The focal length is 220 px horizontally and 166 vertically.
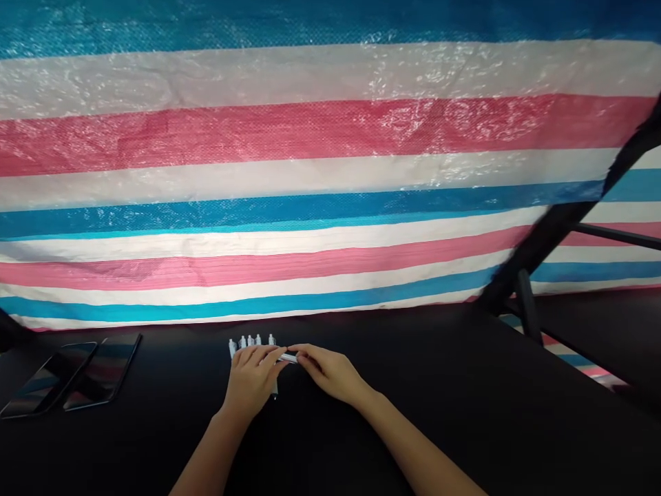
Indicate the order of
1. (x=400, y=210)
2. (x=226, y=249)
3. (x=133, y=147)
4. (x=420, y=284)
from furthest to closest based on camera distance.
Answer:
(x=420, y=284)
(x=400, y=210)
(x=226, y=249)
(x=133, y=147)

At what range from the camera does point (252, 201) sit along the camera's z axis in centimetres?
28.0

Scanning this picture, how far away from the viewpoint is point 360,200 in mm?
328

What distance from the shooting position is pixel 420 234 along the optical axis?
42.2cm

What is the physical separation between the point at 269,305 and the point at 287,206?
0.28 m

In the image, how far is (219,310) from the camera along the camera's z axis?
409mm

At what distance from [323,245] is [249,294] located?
0.18m

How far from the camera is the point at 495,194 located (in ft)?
1.26

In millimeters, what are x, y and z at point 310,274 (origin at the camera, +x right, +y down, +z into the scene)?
(-37, 62, 399)

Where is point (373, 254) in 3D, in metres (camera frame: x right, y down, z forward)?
(0.073, 0.016, 0.424)

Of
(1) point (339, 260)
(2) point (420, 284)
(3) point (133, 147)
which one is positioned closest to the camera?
(3) point (133, 147)

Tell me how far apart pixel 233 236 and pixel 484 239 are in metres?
0.49

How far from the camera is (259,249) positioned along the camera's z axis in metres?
0.34

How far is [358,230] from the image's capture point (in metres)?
0.37

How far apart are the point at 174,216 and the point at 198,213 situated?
1.33 inches

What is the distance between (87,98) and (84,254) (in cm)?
29.7

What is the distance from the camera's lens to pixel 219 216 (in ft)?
0.91

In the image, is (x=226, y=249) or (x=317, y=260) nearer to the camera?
(x=226, y=249)

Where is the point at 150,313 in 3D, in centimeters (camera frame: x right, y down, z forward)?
(-36.8, 18.2, 37.1)

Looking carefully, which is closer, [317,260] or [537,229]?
[317,260]

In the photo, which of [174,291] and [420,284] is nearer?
[174,291]

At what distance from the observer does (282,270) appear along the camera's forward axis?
0.37 metres

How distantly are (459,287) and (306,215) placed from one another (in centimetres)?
48.2
